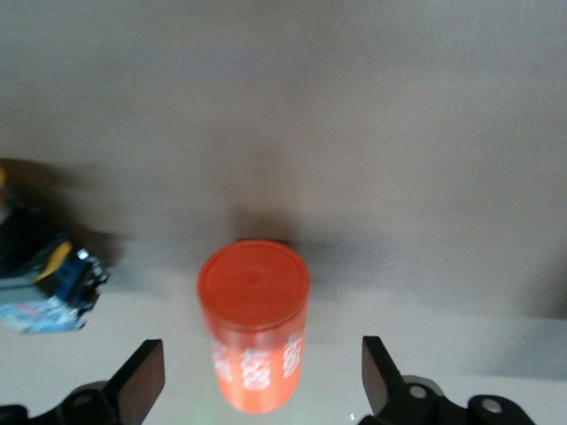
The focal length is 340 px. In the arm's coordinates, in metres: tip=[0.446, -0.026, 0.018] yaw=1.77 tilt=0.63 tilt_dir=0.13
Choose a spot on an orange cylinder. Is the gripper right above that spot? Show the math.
Orange cylinder: pixel (252, 285)
Going straight down, the gripper lands at: (264, 346)
Offset right in the image ≈ -0.002 m
Offset up in the image ≈ 0.044 m
Image right, in the arm's axes = (cos(yaw), sin(yaw)) = (cos(1.77), sin(1.77)) = (-0.198, 0.980)
Image up, in the arm's axes = (-sin(yaw), cos(yaw)) = (-0.980, -0.198)
Move = offset right × image right + offset up × image up = -0.002 × (-0.198, 0.980) + 0.044 × (-0.980, -0.198) = (-0.043, -0.011) m
Goal = tip + move = (0.446, -0.026) + (-0.043, -0.011) = (0.403, -0.037) m
Distance to move = √((-0.043)² + (-0.011)²) = 0.044 m
Lined up (within 0.02 m)? 0.044 ≥ 0.02, so no
